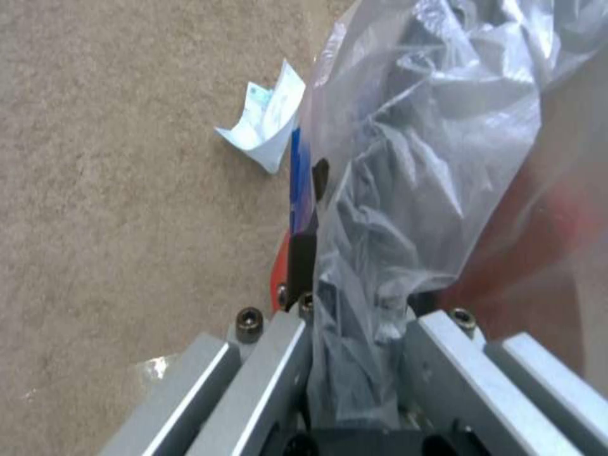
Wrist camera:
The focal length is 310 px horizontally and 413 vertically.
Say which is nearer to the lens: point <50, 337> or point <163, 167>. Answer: Point <50, 337>, it seems.
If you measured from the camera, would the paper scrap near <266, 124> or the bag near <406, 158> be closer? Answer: Closer: the bag
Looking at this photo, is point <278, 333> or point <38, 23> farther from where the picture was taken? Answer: Looks like point <38, 23>.
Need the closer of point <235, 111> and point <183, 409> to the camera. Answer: Point <183, 409> is closer.
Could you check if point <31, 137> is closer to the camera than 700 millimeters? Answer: yes
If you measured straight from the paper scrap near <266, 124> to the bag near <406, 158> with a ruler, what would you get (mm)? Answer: About 304 millimeters, straight-line.
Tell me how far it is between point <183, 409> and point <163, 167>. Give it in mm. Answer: Around 331 millimeters, point to point.
